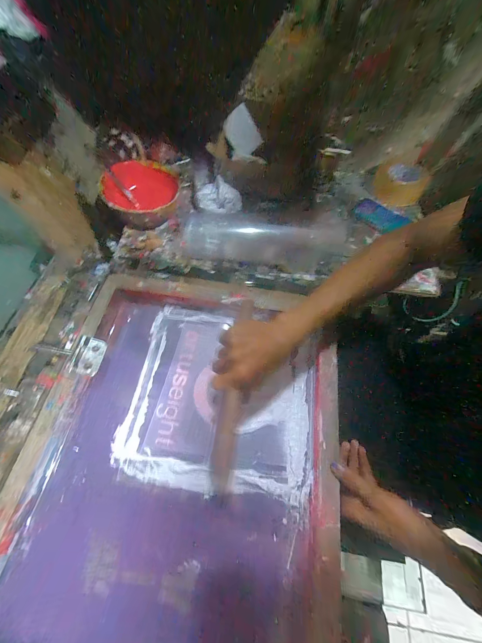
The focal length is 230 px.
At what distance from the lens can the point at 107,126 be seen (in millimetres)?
553

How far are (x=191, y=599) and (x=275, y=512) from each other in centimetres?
14.7

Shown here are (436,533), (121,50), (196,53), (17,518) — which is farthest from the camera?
(121,50)

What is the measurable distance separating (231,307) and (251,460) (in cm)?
26.3

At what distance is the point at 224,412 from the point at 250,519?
15.3cm

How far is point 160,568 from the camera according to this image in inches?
12.55

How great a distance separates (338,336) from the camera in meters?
0.398

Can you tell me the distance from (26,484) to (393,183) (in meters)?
0.973

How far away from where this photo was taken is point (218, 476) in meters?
0.363

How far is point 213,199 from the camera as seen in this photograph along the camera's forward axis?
564mm

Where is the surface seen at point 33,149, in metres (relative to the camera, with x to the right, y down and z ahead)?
(-0.425, -0.352, 0.479)

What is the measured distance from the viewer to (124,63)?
429mm

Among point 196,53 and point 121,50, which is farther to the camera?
point 121,50

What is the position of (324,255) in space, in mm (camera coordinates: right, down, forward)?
(190, -150, 532)

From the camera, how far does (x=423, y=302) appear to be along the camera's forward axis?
1.123ft

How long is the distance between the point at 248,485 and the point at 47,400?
0.342m

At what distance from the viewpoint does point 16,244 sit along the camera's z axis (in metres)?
0.583

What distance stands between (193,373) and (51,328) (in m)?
0.311

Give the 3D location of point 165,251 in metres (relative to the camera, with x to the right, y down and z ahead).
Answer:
(-0.182, -0.169, 0.561)

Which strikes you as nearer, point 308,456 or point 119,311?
point 308,456

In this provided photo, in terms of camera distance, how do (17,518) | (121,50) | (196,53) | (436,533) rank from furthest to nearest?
(121,50) → (196,53) → (17,518) → (436,533)

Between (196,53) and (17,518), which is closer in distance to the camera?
(17,518)

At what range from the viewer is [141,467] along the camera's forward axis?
1.207ft
